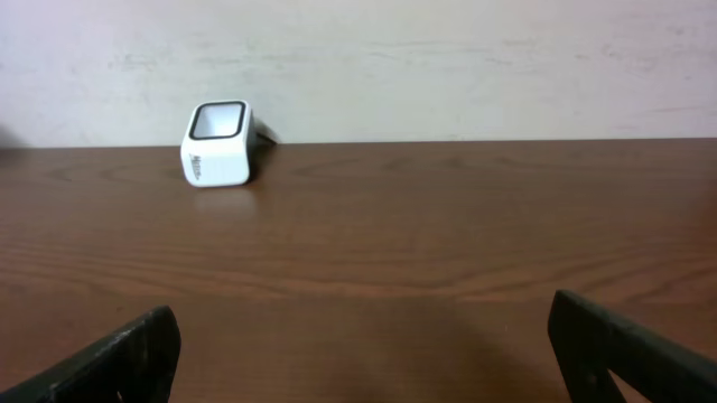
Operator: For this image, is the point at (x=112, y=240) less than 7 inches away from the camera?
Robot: No.
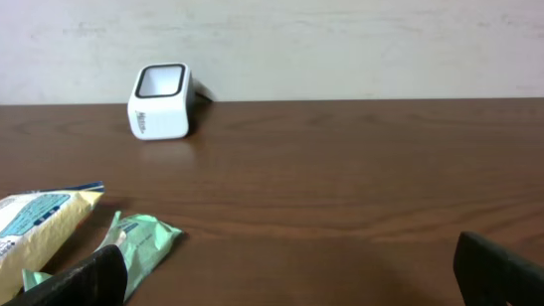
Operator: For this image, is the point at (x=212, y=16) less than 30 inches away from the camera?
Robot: Yes.
